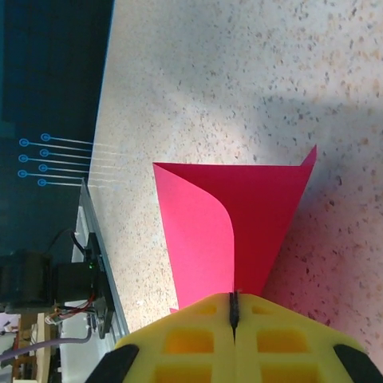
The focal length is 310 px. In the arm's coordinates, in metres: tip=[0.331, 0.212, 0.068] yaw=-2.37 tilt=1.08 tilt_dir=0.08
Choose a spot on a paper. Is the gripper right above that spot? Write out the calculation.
Paper: at (238, 211)
Going straight down, the gripper lands at: (358, 289)
Error right in the picture: about -0.018 m
Error up in the picture: about 0.032 m
Picture right, in the arm's axes = (cos(yaw), sin(yaw)) = (cos(-2.37), sin(-2.37)) = (-0.717, -0.697)
Picture up, in the arm's axes = (-sin(yaw), cos(yaw)) = (0.697, -0.717)
Move = error right * picture right + error up * picture up = -0.018 * (-0.717, -0.697) + 0.032 * (0.697, -0.717) = (0.035, -0.010) m
New position = tip + move = (0.331, 0.212) + (0.035, -0.010) = (0.366, 0.202) m
Length of the move = sqrt(0.035^2 + (-0.010)^2) = 0.036 m
Lined up (within 0.02 m)? 0.036 >= 0.02, so no
